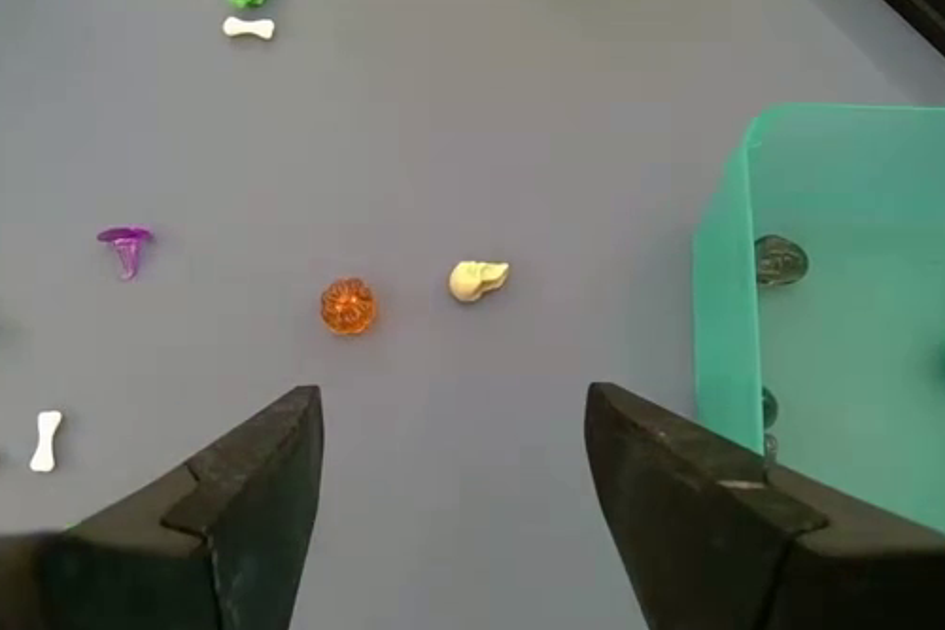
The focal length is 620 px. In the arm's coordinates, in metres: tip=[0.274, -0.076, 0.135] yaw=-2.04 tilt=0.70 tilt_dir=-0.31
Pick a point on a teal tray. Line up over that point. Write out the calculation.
Teal tray: pixel (741, 265)
Spot straight below the gripper: (469, 480)
Error right in the picture ≈ 0.090 m
Error up in the picture ≈ 0.061 m
Picture right, in the arm's axes = (cos(yaw), sin(yaw)) = (cos(-2.04), sin(-2.04)) = (-0.452, -0.892)
Picture up, in the arm's axes = (-sin(yaw), cos(yaw)) = (0.892, -0.452)
Move = error right * picture right + error up * picture up = 0.090 * (-0.452, -0.892) + 0.061 * (0.892, -0.452) = (0.014, -0.108) m
Goal = tip + move = (0.274, -0.076) + (0.014, -0.108) = (0.288, -0.184) m
Length of the move = sqrt(0.014^2 + (-0.108)^2) = 0.109 m
Lined up already (within 0.02 m)? 0.109 >= 0.02, so no
